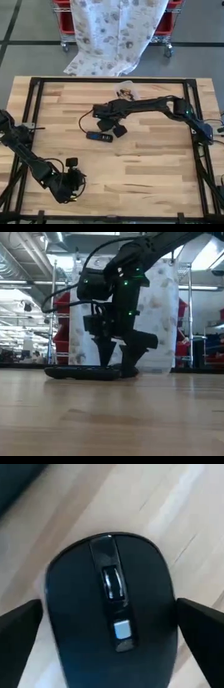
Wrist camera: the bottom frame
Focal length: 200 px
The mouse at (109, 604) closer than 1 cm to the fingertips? No.
